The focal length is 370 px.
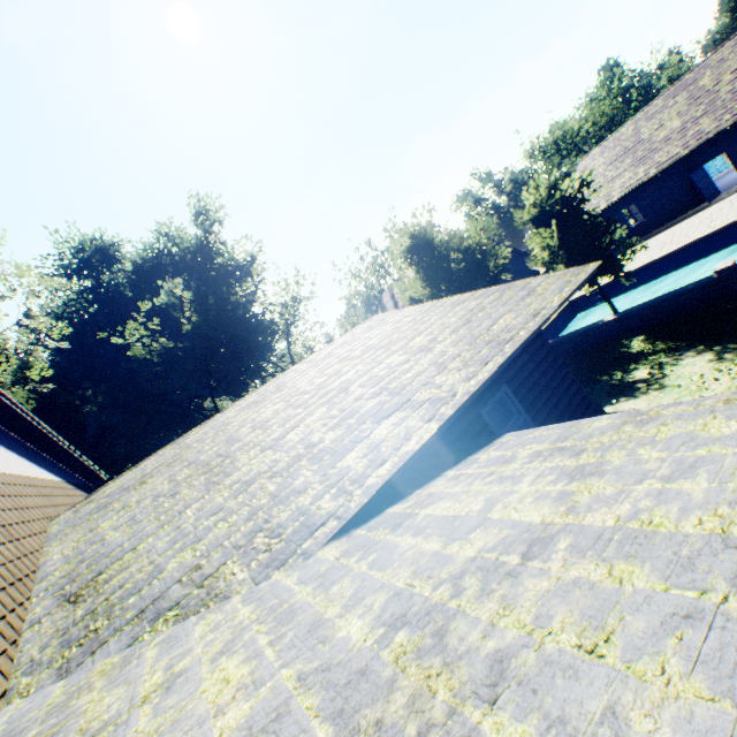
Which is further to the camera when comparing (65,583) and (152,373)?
(152,373)

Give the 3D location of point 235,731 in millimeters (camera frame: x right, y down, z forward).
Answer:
(-604, 1649, 1673)

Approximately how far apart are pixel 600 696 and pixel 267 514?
3910 millimetres

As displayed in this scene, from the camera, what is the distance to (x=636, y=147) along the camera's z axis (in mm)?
27297

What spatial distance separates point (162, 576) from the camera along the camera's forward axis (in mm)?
4195

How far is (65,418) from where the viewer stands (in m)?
31.9

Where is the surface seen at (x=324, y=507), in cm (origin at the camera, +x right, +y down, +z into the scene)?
(-49, 153, 405)

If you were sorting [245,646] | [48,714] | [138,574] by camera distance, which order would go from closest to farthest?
[245,646]
[48,714]
[138,574]

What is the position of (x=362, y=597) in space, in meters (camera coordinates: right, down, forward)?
(-0.04, 1.43, 2.30)

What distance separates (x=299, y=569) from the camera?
129 inches

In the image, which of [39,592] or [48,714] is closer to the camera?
[48,714]

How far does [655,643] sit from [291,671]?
165cm

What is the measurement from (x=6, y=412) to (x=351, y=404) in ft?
30.0

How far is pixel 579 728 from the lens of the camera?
1.04 metres

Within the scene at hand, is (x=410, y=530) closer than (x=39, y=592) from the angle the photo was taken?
Yes

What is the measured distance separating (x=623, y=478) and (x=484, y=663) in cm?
144

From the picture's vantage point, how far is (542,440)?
11.8ft

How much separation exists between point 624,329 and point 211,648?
585 inches

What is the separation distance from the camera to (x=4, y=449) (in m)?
8.34

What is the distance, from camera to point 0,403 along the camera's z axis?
881 cm

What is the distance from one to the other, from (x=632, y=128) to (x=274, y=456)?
36.8 meters

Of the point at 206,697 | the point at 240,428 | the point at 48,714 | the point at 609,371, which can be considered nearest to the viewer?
the point at 206,697

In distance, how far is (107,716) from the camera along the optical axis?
7.68 feet
